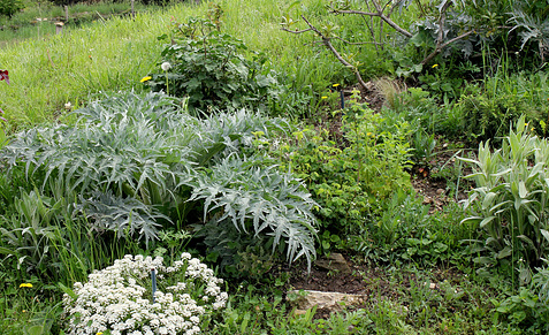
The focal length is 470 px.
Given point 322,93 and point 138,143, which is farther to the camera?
point 322,93

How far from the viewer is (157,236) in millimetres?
2762

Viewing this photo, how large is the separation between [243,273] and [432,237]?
1.25m

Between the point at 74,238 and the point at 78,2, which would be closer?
the point at 74,238

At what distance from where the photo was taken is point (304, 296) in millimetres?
2739

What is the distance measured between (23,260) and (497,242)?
291cm

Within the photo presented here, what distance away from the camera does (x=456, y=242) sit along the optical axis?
3149 mm

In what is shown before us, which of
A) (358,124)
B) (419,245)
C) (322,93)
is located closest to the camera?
(419,245)

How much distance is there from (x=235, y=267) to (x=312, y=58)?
2888mm

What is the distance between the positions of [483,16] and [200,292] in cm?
337

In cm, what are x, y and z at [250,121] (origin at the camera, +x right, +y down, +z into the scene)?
(-17, -33, 334)

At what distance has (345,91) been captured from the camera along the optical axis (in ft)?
15.7

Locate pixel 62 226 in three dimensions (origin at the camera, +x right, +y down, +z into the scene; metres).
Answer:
(-1.36, 0.38, 2.95)

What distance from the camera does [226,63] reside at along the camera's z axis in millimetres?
4084

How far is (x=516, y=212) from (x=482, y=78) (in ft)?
7.11

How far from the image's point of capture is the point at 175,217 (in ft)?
10.2

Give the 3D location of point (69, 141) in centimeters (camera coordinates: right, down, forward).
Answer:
(-125, -16, 281)

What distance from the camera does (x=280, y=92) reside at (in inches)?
171

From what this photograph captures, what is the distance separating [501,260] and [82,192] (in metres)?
2.57

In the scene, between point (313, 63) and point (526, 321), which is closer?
point (526, 321)

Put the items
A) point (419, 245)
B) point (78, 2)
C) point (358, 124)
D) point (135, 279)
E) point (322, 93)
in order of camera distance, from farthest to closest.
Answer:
point (78, 2), point (322, 93), point (358, 124), point (419, 245), point (135, 279)

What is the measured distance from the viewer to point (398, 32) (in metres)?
5.11

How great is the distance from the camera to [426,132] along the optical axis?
4031 mm
